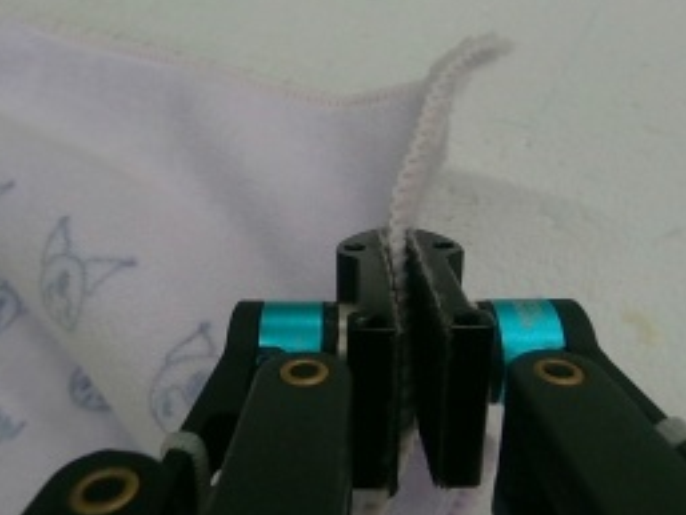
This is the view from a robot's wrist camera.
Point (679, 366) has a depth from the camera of 5.6 inches.
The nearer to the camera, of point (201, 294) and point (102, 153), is point (201, 294).
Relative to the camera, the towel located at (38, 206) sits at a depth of 6.5 inches.
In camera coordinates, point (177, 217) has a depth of 6.4 inches.
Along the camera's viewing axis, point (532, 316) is 3.2 inches out.
